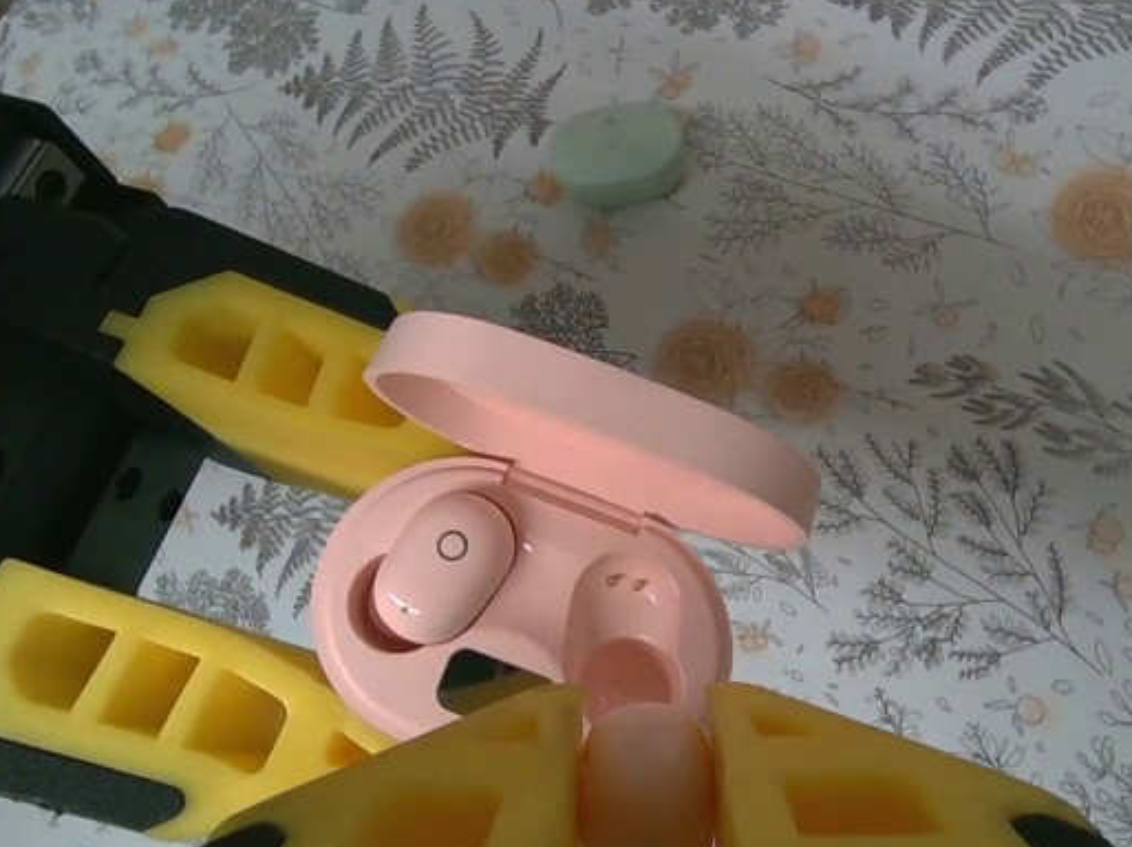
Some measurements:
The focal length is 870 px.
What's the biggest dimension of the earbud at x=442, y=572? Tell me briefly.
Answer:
2.2 cm end to end.
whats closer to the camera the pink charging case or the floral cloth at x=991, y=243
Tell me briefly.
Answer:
The pink charging case, it seems.
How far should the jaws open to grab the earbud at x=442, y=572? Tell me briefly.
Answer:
About 1.5 cm across.
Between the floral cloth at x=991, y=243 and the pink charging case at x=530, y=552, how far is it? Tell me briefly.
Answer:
approx 29.2 cm
